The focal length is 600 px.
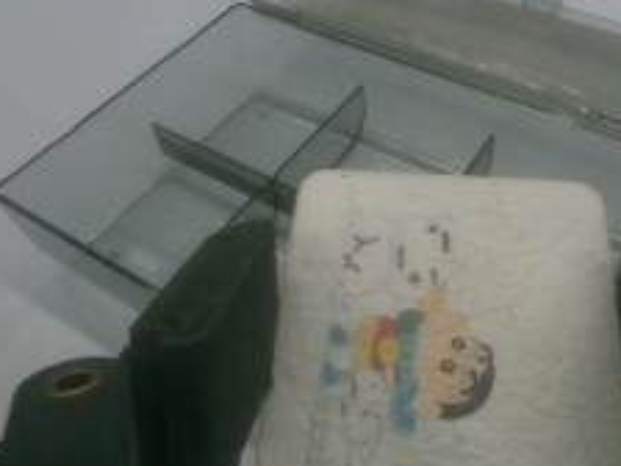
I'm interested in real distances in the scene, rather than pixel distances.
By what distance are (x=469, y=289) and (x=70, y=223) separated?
186 millimetres

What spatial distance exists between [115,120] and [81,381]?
0.18 meters

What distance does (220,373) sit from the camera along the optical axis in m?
0.07

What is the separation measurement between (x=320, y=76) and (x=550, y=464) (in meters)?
0.22

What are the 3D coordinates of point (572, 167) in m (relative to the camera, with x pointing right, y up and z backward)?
(0.110, 0.027, -0.240)

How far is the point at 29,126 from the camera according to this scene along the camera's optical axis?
0.977ft

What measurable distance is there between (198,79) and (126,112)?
0.121 feet

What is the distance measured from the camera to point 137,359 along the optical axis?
0.07 metres

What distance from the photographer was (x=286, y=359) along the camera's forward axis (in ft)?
0.28

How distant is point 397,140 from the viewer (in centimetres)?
25.6

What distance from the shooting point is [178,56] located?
0.801 ft

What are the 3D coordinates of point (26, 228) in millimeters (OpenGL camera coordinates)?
(-90, 2, -207)

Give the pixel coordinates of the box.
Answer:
(225, 148)

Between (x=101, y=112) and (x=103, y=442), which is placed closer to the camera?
(x=103, y=442)

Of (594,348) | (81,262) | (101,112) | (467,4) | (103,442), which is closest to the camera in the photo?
(103,442)

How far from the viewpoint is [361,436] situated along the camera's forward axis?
0.08m

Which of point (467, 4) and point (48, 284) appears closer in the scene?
point (48, 284)

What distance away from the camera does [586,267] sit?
0.09m
